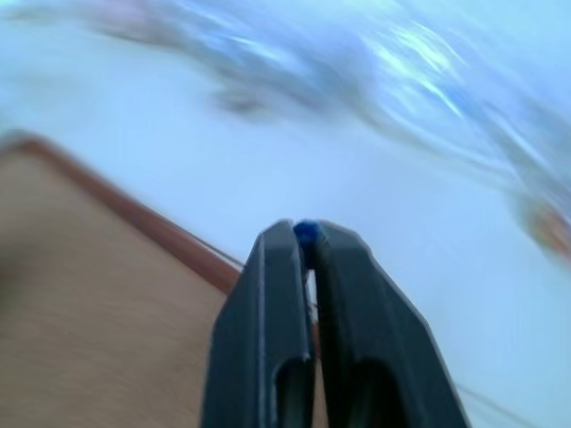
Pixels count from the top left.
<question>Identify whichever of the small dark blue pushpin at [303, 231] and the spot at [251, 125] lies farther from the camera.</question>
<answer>the spot at [251, 125]</answer>
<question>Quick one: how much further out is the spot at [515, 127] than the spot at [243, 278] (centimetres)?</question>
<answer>28.9 centimeters</answer>
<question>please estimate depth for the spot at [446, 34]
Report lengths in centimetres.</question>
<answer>38.2 centimeters</answer>
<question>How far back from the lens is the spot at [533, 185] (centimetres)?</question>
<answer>36.5 centimeters</answer>
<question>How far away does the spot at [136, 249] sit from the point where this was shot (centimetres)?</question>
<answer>28.1 centimeters</answer>
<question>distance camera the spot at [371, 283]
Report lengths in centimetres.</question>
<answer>7.0 centimeters</answer>
